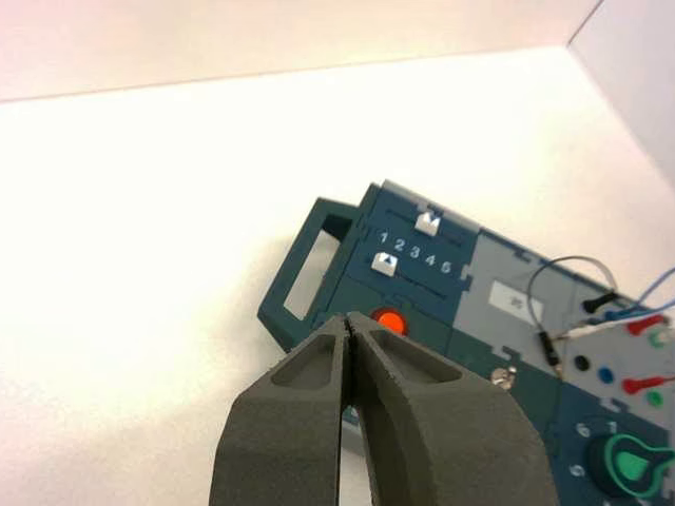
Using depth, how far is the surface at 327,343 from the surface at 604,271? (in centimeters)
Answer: around 54.7 centimeters
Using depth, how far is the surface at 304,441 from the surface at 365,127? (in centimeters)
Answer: around 52.8 centimeters
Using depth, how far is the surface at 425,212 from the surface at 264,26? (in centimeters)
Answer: around 27.6 centimeters
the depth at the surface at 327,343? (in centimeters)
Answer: around 11.1 centimeters
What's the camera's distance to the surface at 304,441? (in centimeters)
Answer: around 7.1 centimeters
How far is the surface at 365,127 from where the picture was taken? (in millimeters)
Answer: around 564 millimeters
